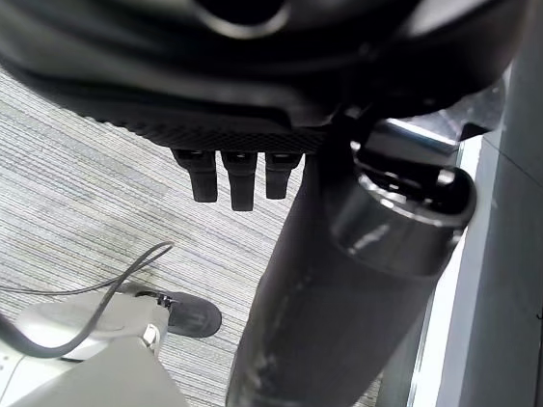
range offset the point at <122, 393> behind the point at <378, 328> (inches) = 2.6
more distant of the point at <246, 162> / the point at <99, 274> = point at <99, 274>
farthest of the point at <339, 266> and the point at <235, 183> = point at <235, 183>
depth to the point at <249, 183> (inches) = 6.5
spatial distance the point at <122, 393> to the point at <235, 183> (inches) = 4.3
